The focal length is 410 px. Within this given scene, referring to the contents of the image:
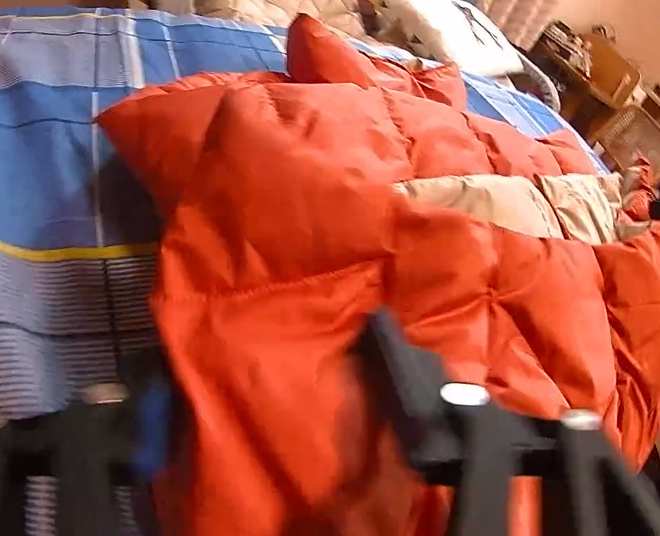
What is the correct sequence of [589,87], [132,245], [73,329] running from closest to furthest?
[73,329]
[132,245]
[589,87]

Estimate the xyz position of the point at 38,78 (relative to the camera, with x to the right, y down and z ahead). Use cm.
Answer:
(-22.0, -14.0, 23.5)

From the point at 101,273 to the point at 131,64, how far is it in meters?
0.212

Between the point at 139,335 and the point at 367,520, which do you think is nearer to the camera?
the point at 367,520

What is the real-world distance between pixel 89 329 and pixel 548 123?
0.821m

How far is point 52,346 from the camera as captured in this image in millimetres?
147

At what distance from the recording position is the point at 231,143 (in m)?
0.122

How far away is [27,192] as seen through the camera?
18.3 centimetres

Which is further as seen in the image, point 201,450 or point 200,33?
point 200,33

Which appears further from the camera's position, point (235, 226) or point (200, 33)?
point (200, 33)

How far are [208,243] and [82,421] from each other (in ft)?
0.199

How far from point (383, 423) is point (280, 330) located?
0.035 meters

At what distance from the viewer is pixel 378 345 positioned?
100mm

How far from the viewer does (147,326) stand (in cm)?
17.6

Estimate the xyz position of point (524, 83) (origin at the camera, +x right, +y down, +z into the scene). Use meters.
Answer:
(0.675, -0.591, 1.197)

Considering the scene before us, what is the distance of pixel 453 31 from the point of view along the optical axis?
2.856 feet

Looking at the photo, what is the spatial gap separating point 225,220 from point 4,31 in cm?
36.3

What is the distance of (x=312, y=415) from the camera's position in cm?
9.4

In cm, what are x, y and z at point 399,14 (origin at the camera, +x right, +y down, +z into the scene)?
(18.7, -60.7, 87.1)

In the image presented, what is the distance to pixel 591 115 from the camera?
1.753 meters

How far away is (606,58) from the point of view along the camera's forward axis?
1.802 m

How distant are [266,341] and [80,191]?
0.167 metres

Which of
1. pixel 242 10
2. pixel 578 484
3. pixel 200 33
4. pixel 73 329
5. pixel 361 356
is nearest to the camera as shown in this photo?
pixel 578 484
